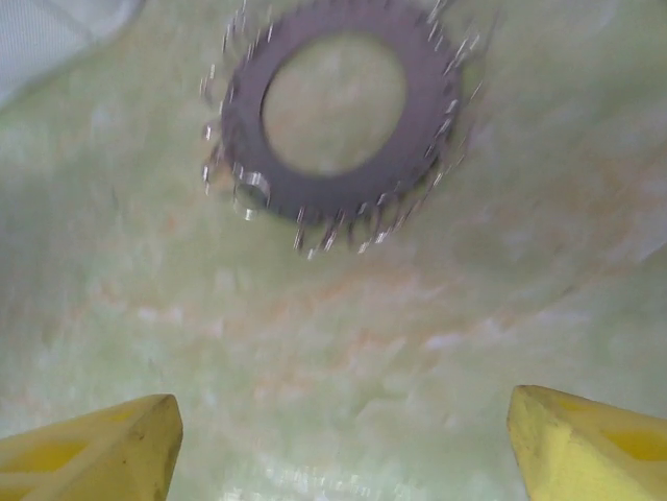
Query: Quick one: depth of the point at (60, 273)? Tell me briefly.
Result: Roughly 0.280 m from the viewpoint.
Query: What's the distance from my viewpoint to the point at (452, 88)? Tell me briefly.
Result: Approximately 0.209 m.
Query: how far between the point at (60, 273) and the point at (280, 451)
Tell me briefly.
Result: Looks like 0.198 m.
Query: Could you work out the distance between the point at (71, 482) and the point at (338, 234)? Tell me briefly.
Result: That's roughly 0.169 m.
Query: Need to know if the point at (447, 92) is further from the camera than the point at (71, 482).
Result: Yes.
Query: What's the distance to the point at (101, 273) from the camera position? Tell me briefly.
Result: Close to 0.267 m.
